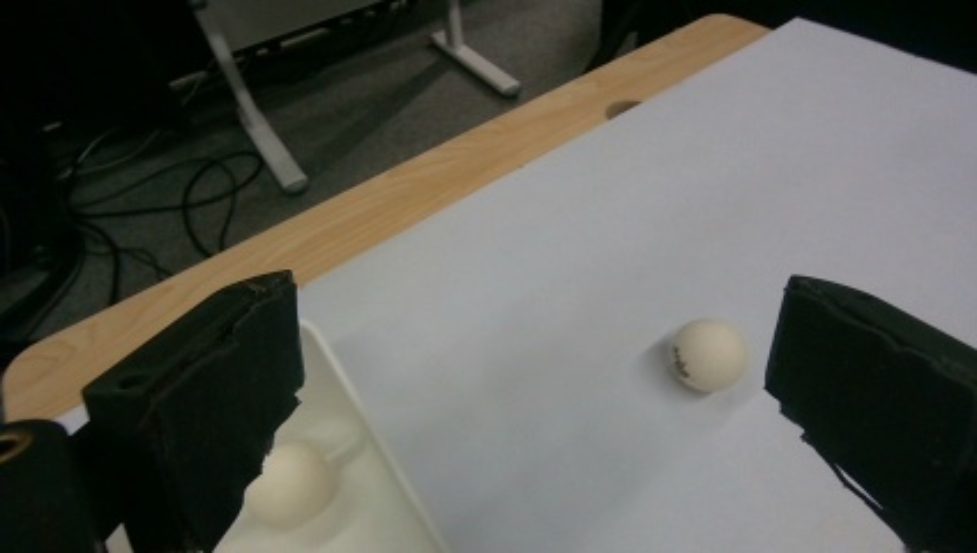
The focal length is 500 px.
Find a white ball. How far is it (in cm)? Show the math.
Pixel: (706, 351)
Edge pixels: (669, 354), (747, 354)
Apparent span = 747 - 669 = 78 px
Actual span: about 3.9 cm
Distance = focal length * actual span / apparent span = 500 * 3.9 / 78 = 25.0 cm
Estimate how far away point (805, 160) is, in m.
0.402
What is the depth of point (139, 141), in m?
1.600
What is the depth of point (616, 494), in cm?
24.9
